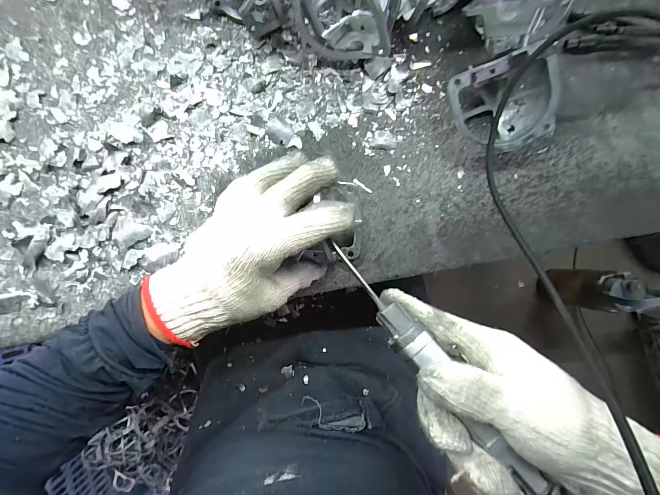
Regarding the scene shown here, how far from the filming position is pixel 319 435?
1.038 ft

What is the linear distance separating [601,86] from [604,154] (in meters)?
0.069

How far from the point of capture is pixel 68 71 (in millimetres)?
327

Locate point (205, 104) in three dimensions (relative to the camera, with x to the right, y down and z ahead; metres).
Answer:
(-0.127, -0.146, 0.323)

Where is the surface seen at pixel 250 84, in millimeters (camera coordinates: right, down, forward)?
(-80, -165, 321)

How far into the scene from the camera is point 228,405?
38.0 centimetres

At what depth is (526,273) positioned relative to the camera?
1.114m

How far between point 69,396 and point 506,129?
0.435 m

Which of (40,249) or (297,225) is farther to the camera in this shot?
(40,249)

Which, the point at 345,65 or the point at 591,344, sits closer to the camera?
the point at 345,65

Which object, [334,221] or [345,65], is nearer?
[334,221]

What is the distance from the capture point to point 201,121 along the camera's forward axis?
323 mm

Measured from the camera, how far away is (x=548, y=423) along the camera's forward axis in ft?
0.607

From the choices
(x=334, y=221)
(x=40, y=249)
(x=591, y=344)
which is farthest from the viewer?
(x=591, y=344)

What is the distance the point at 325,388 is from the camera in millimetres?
351

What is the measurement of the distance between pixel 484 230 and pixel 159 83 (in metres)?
0.363

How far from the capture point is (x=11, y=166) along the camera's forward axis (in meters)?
0.324

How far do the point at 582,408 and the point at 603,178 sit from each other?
9.47 inches

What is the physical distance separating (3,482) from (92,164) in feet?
0.871

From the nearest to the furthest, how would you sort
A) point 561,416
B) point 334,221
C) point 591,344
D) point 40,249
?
1. point 561,416
2. point 334,221
3. point 40,249
4. point 591,344

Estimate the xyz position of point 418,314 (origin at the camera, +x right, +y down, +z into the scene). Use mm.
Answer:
(68, 52, 244)

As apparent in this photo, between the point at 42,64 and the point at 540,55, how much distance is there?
478 millimetres

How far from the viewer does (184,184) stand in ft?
1.050
